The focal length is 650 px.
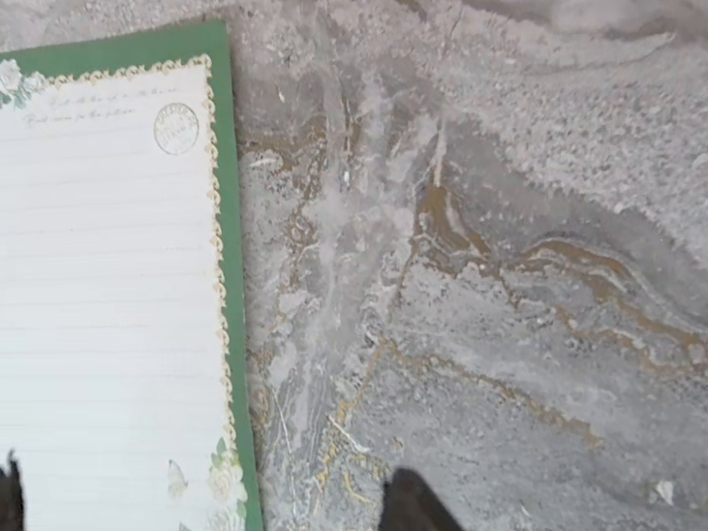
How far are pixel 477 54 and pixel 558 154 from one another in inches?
1.66

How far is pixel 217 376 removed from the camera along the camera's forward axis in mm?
251

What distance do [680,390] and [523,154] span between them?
85 mm

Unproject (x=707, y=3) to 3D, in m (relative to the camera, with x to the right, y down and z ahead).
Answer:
(0.115, -0.084, 0.239)

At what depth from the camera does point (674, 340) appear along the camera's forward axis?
250mm

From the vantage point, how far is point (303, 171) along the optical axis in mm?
245

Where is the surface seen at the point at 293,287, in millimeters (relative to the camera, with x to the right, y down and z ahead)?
(-25, 7, 249)

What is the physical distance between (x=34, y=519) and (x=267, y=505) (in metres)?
0.10

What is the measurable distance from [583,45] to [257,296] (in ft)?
0.47

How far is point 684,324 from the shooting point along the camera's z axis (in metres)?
0.25

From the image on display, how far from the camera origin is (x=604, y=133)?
0.24 metres

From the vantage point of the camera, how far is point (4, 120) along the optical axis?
244 millimetres

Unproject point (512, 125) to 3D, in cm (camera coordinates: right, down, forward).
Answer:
(5.3, -4.8, 24.4)

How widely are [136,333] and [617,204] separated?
0.18 m

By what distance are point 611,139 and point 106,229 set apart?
0.19 meters

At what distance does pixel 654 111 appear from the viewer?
243 millimetres

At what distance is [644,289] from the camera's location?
249mm

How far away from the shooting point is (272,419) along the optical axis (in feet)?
0.83
